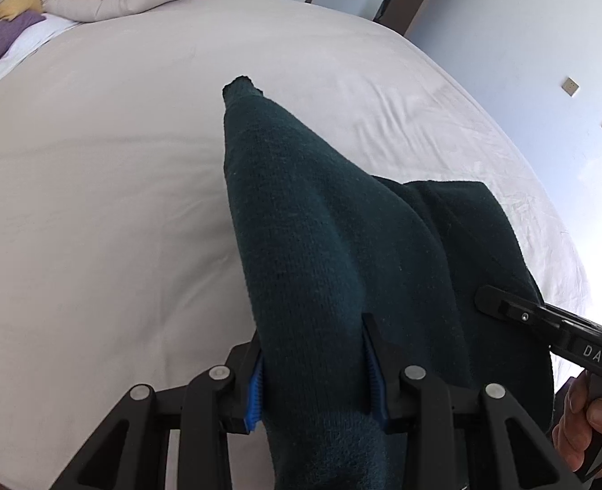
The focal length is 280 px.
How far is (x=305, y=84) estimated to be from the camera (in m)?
0.386

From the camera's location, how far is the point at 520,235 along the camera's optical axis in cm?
33.5

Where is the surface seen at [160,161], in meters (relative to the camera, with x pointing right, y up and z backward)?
(-0.137, 0.080, -0.233)

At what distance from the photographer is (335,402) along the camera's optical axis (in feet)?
0.271

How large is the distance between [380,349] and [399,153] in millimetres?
334

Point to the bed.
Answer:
[91, 207]

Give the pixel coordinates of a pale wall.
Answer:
(539,48)

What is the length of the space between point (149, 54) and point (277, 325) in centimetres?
53.0

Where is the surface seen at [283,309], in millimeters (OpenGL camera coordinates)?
(-6, -23, -94)

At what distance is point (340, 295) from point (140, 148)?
9.96 inches

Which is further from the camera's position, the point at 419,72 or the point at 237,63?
the point at 419,72

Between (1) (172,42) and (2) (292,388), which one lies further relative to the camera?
(1) (172,42)

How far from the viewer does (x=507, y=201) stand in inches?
14.87

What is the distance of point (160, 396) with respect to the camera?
69mm

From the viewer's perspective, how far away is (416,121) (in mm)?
431

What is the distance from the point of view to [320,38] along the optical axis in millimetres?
579

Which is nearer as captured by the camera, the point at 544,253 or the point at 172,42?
the point at 544,253

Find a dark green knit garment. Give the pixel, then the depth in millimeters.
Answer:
[316,250], 105 millimeters

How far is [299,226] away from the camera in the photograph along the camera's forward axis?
0.106 m

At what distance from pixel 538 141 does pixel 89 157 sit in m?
1.729
